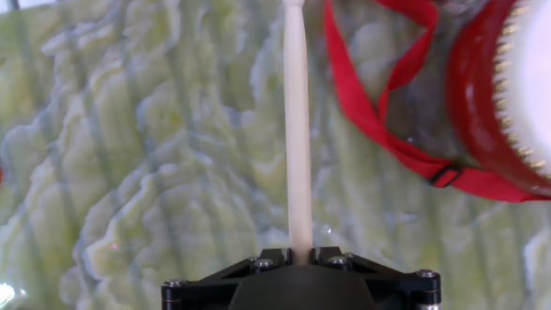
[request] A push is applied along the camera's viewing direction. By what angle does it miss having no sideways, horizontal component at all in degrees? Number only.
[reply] 6
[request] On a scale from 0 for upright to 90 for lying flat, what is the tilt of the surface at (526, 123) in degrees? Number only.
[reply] 72
